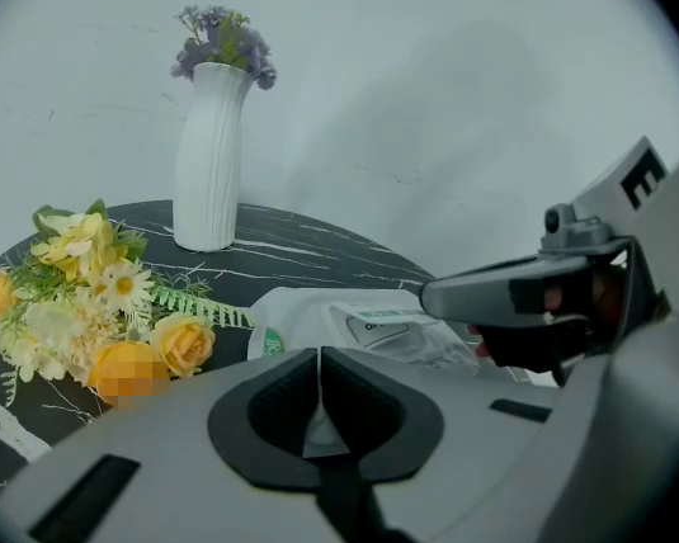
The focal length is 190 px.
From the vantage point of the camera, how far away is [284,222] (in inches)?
16.82

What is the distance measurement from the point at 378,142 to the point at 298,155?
0.27m

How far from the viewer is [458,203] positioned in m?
0.39

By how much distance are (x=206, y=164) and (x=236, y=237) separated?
136mm

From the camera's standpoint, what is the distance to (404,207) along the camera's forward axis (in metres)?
0.45

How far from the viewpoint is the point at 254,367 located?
80mm

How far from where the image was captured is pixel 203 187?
18.6 centimetres

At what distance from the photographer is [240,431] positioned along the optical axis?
42 millimetres

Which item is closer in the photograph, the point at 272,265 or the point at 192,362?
the point at 192,362

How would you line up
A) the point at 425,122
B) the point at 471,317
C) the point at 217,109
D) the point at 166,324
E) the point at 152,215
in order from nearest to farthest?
the point at 166,324, the point at 471,317, the point at 217,109, the point at 152,215, the point at 425,122

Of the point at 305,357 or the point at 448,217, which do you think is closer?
the point at 305,357

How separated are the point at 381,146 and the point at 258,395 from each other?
1.759ft

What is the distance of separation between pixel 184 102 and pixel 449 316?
0.58m

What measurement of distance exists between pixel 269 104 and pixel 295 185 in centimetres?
26.6

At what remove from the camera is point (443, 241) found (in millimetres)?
424

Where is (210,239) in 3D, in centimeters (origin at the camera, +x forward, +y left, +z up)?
(22.1, 17.4, 4.3)

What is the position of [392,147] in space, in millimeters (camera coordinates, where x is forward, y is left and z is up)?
(417, -138, 304)

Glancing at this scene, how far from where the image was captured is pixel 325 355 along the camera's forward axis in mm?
99

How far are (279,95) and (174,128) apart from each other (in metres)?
0.32

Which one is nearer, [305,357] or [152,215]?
[305,357]

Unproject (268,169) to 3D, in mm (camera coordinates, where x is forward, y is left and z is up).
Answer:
(542, 226, 332)

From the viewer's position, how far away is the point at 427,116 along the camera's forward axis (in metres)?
0.35

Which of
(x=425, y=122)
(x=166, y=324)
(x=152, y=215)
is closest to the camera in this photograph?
(x=166, y=324)
